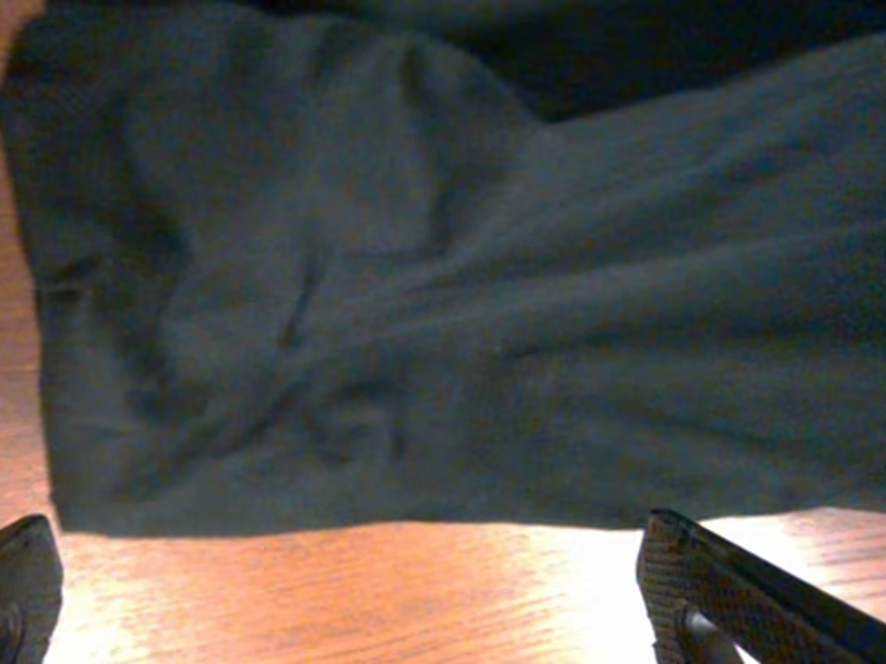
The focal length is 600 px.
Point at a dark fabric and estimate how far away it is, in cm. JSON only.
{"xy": [429, 305], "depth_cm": 22.3}
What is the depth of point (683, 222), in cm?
22.6
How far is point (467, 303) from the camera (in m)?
0.23
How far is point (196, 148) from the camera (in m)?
0.20
